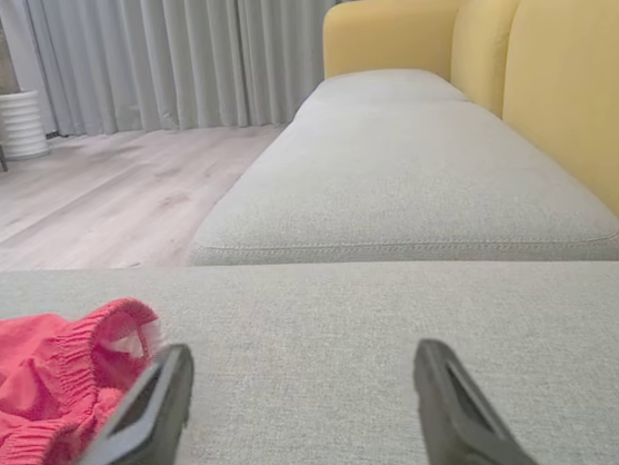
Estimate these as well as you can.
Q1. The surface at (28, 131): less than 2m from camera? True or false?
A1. False

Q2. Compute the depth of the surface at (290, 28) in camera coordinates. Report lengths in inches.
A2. About 144.4in from the camera.

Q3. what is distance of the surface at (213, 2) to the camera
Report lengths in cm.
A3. Close to 366.3cm.

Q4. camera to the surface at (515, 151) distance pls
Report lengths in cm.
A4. Roughly 92.4cm from the viewpoint.

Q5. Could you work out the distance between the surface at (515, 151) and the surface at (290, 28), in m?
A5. ~3.006m

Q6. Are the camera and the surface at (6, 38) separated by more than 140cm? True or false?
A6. True

